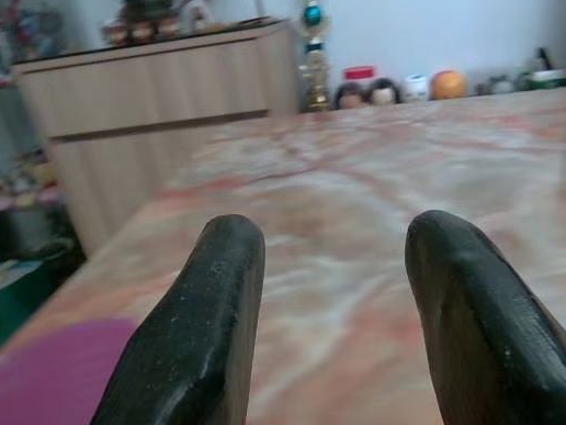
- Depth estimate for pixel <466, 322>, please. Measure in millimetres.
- I'd say 68 millimetres.
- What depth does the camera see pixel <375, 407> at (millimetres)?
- The depth is 226 millimetres.
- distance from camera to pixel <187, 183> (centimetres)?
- Somewhere near 60.1 centimetres.
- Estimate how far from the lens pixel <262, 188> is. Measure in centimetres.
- 54.1 centimetres.
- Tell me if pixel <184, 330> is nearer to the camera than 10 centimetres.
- Yes.
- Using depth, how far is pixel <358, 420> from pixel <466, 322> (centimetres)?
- Just about 17.7 centimetres.
